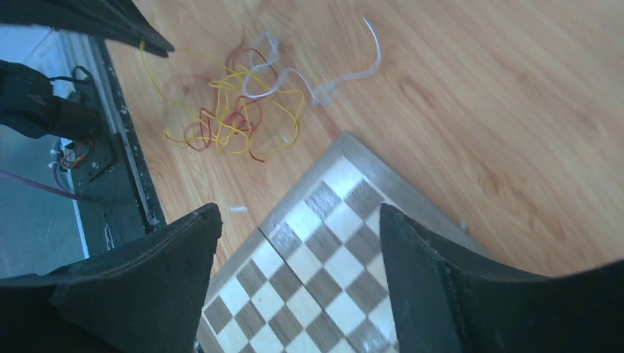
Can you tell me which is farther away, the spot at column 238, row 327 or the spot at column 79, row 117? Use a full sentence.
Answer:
Out of the spot at column 238, row 327 and the spot at column 79, row 117, the one further from the camera is the spot at column 79, row 117.
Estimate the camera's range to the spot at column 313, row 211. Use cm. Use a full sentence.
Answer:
The spot at column 313, row 211 lies at roughly 32.8 cm from the camera.
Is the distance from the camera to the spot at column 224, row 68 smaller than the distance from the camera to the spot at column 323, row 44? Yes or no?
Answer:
no
